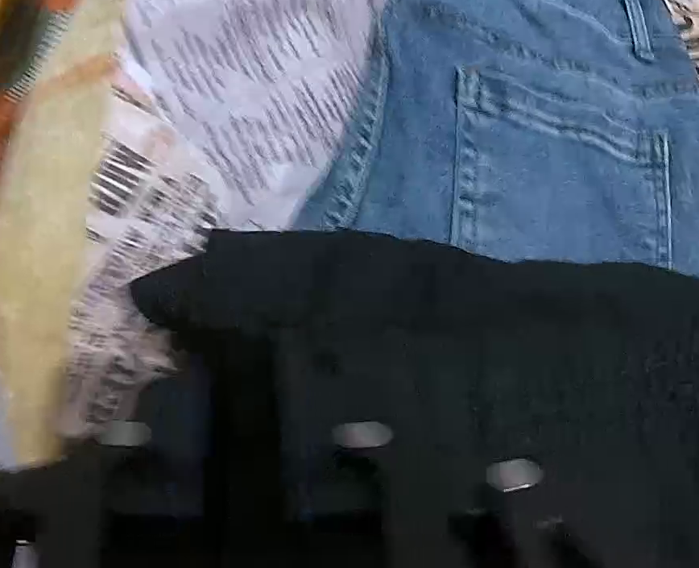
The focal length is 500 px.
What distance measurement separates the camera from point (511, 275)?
0.152 meters

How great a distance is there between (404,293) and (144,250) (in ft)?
0.321

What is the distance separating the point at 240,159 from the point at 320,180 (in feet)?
0.113

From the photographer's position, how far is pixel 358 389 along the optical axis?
0.310 ft

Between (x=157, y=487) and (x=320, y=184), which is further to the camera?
(x=320, y=184)

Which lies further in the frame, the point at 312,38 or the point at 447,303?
the point at 312,38

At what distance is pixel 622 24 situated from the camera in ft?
0.760

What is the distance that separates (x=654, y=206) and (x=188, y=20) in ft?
0.765

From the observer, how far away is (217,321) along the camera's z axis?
0.110 meters

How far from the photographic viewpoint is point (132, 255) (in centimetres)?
16.6

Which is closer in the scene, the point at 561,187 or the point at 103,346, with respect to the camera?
the point at 103,346

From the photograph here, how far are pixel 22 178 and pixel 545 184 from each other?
0.757ft

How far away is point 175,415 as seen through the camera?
84 millimetres

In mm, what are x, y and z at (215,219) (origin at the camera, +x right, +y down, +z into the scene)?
(-52, -25, 189)

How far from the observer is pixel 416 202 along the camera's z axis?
19.8 cm

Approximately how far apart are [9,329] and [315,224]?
0.124 m

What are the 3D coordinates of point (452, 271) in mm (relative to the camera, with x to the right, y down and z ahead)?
(30, -3, 142)

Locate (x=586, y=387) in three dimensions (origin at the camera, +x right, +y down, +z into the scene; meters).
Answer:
(0.069, 0.031, 0.130)

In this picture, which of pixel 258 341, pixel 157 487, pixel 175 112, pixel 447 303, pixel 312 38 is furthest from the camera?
pixel 312 38

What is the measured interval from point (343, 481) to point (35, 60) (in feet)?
1.308

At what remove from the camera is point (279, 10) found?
207 mm

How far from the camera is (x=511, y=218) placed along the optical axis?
0.661 ft

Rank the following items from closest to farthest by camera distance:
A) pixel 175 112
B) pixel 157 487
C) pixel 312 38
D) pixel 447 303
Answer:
pixel 157 487 → pixel 447 303 → pixel 175 112 → pixel 312 38
